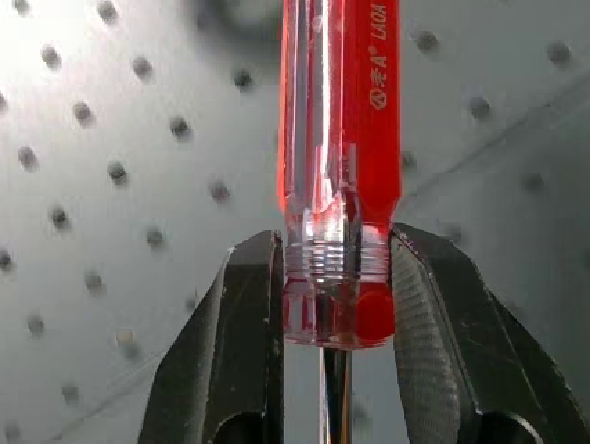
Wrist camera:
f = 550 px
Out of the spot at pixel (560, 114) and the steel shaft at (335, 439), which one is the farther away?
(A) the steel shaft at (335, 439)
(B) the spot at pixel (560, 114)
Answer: B
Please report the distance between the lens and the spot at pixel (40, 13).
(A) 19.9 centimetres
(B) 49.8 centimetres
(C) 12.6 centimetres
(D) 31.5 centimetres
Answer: A
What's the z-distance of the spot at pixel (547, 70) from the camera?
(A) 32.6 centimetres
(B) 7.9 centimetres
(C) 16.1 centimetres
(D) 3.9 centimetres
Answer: C
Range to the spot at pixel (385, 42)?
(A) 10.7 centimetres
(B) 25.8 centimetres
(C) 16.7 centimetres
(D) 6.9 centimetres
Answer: A
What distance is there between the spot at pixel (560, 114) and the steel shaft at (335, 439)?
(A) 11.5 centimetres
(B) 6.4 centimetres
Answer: A
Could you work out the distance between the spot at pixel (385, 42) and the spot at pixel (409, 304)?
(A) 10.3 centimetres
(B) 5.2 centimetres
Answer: B
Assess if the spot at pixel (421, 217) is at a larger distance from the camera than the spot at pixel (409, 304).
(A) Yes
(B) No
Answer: A
